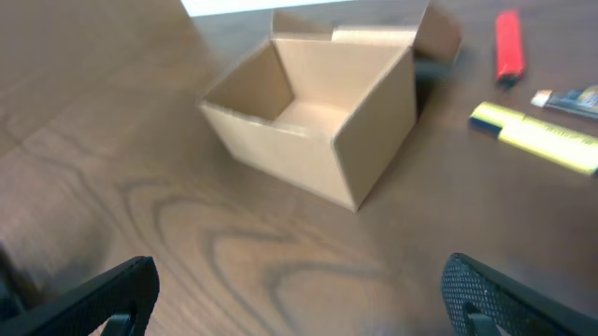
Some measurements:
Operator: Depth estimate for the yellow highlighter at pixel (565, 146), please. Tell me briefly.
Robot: Roughly 0.25 m.
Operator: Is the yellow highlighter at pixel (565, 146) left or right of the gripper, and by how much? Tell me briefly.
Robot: 0.23 m to the right to line up with the yellow highlighter at pixel (565, 146).
